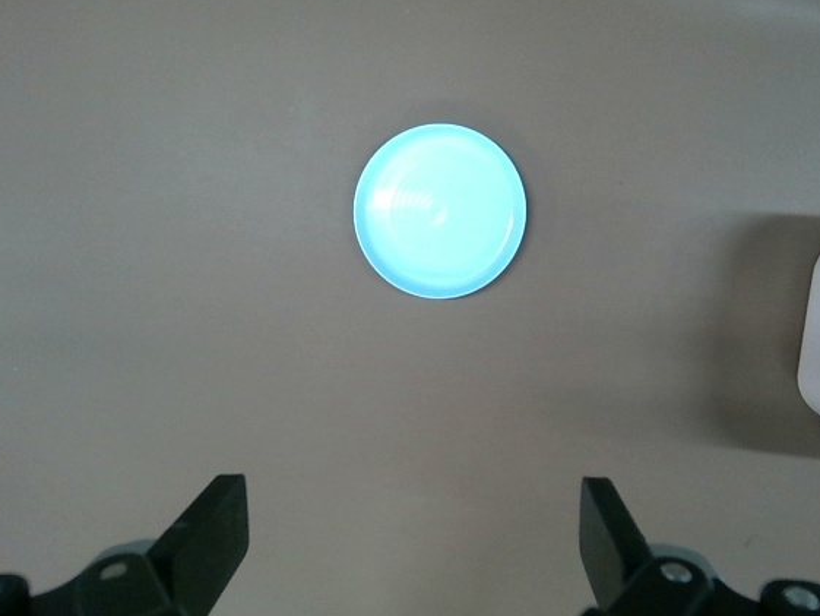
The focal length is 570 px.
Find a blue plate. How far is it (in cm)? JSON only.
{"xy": [439, 201], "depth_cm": 61.9}
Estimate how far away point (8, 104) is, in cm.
65.5
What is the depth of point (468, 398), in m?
0.638
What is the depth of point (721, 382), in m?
0.613
